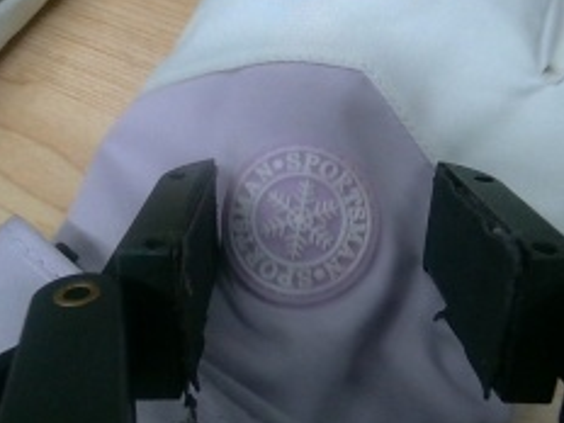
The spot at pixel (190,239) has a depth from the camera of 7.4 centimeters.
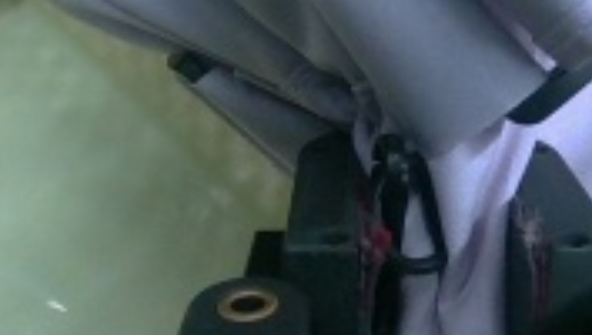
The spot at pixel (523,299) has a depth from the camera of 8.0 centimeters.
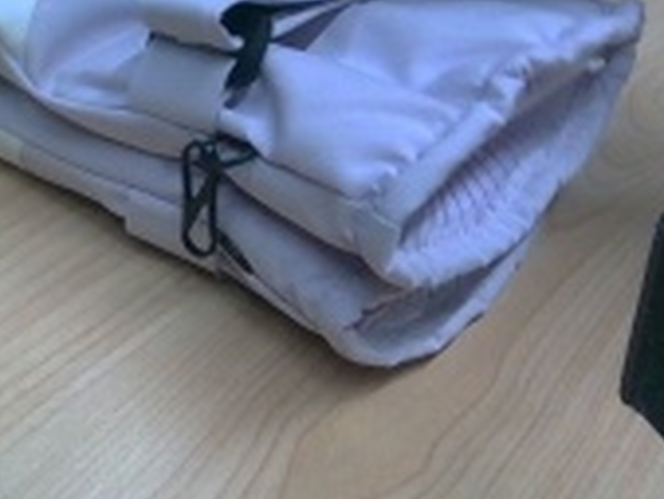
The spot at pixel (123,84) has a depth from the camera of 20.2 centimeters.
